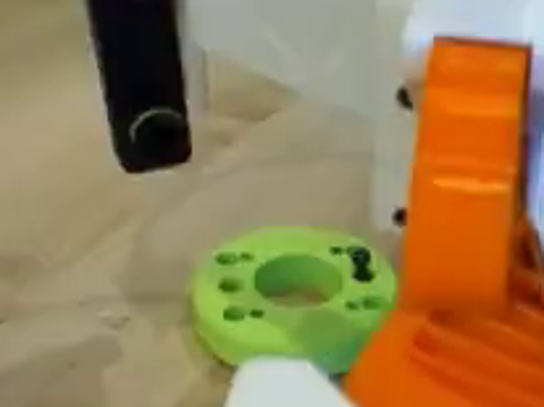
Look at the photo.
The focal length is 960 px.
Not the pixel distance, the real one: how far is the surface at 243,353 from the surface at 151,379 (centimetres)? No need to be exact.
4 cm

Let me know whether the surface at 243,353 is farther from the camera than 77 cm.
nope

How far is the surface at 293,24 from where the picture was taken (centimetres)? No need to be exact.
29 cm

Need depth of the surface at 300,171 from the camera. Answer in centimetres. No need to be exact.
54 cm

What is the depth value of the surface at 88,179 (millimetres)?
525 mm

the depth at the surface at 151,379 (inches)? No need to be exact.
16 in

